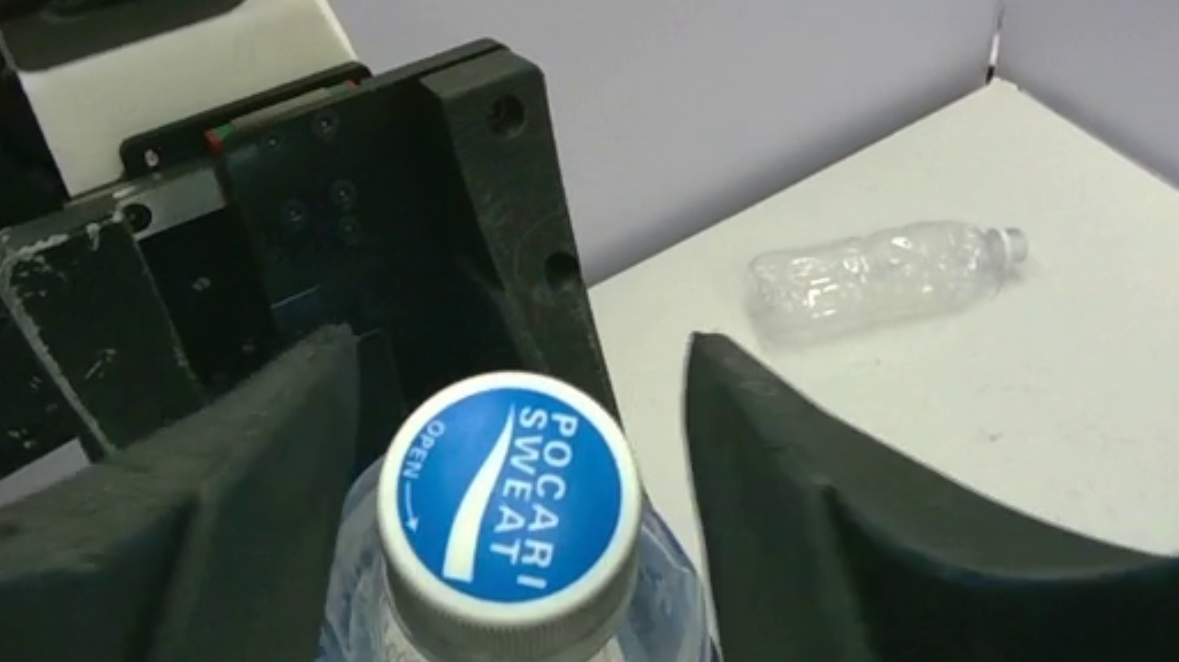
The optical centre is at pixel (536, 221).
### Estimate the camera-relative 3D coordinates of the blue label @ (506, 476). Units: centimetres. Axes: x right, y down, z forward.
-0.4, 3.2, 12.6

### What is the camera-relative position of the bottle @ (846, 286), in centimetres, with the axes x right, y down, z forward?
24.9, 5.2, 80.2

